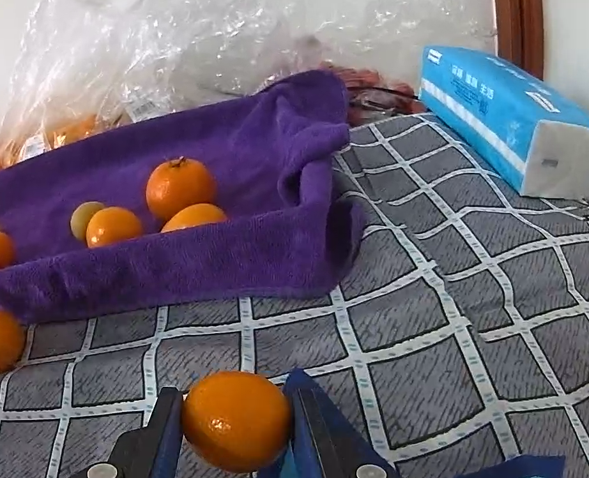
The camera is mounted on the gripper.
A string stretched from point [120, 164] to the orange at pixel [236, 421] would measure 30 centimetres.
As the crow flies, point [191, 2] to point [213, 154] is 16 centimetres.
Seen from the camera, the orange at pixel [236, 421] lies at a depth of 9 centimetres.
